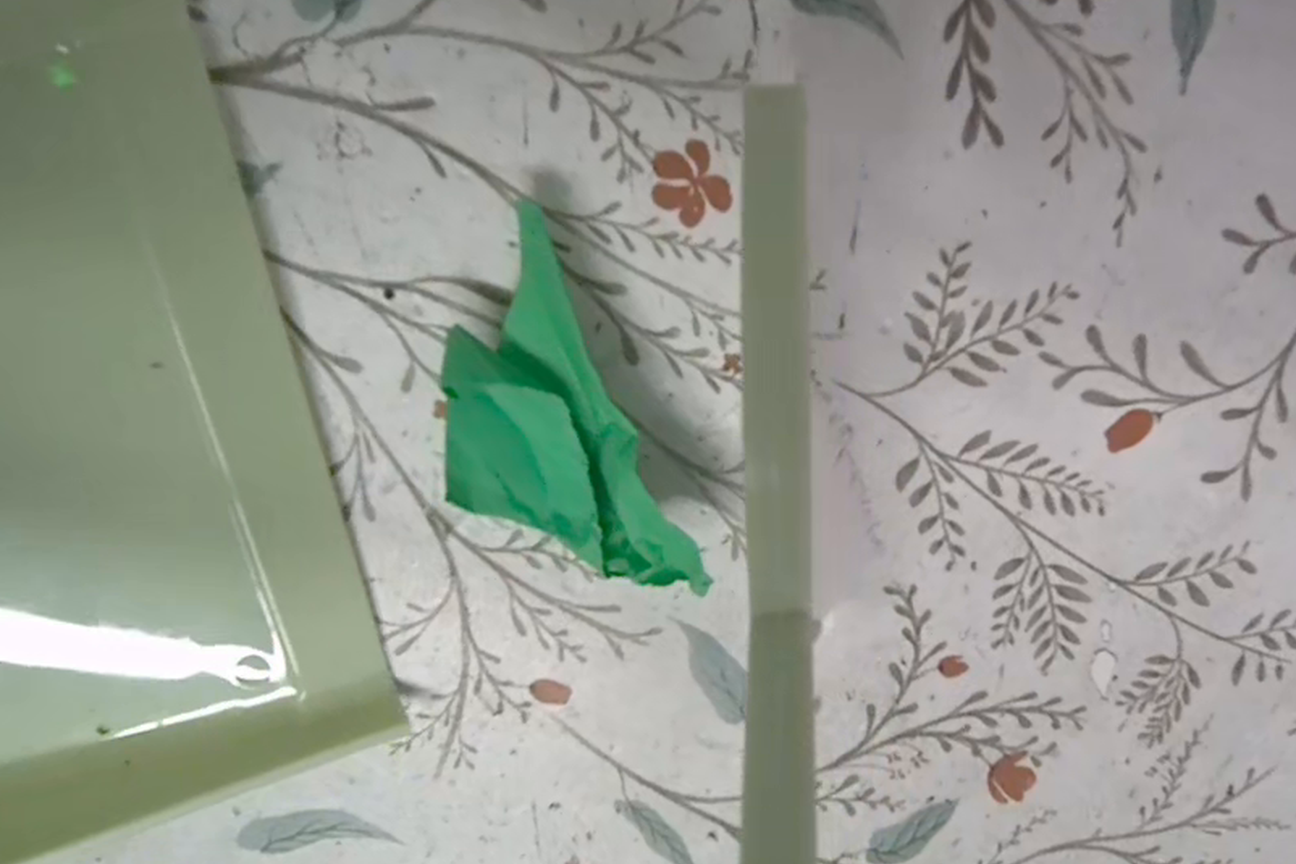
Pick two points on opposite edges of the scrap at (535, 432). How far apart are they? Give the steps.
Physical size: about 3.3 cm
Edge pixels: (444, 474), (612, 397)
Size in pixels = sqrt((612 - 444)^2 + (474 - 397)^2) = 185 px
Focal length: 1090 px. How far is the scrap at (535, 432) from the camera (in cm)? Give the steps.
Distance from the camera = focal length * physical size / size in pixels = 1090 * 3.3 / 185 = 19.4 cm
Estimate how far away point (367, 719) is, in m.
0.221
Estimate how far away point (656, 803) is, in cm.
23.9
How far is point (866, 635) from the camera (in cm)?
23.4
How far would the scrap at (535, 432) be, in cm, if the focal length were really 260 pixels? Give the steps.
Distance from the camera = focal length * physical size / size in pixels = 260 * 3.3 / 185 = 4.6 cm
